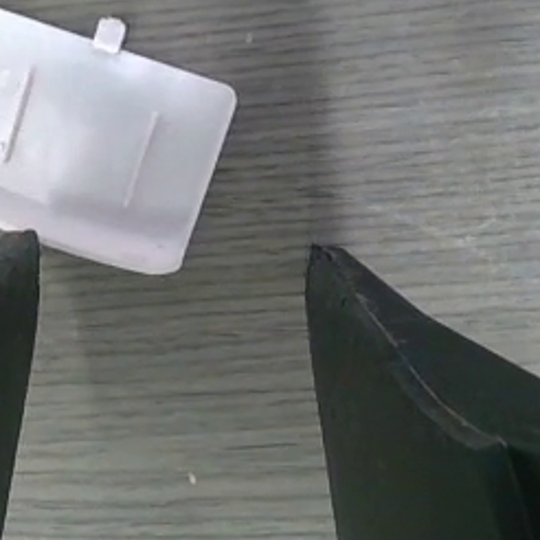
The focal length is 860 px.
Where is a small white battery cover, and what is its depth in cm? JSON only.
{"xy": [73, 167], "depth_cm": 15.3}
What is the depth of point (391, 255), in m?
0.152
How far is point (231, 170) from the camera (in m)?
0.152
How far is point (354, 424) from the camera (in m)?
0.108
